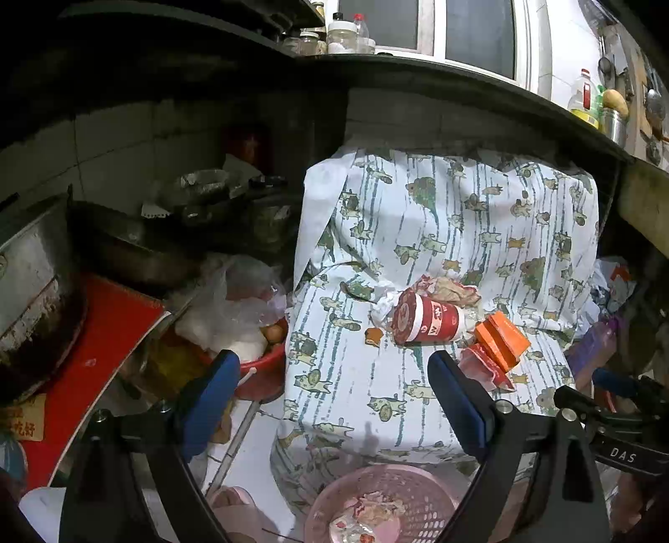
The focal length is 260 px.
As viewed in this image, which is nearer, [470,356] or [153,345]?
[470,356]

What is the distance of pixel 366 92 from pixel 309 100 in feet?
0.968

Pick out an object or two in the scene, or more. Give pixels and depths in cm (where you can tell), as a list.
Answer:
- pink slipper (234, 506)
- red board (96, 368)
- cup (429, 320): 36.5 cm
- red bowl (259, 376)

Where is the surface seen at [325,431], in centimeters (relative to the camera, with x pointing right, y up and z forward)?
(-1.2, -19.0, 28.6)

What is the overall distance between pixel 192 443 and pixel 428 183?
0.557 meters

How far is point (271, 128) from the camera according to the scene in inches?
22.89

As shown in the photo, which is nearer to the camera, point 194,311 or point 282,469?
point 282,469

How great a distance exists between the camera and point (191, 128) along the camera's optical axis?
59.8cm

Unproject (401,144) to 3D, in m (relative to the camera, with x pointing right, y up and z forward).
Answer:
(0.198, 0.405, 0.664)

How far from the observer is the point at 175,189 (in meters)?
0.535

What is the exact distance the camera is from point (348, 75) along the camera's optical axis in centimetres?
45.7

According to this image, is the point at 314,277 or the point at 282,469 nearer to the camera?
the point at 282,469

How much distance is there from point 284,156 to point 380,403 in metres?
0.566

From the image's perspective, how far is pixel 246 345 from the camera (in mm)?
463

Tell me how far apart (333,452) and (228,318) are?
0.970 feet

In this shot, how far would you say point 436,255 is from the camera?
0.484 meters

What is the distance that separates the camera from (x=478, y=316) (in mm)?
452

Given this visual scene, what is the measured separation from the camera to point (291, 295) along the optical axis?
1.933 feet
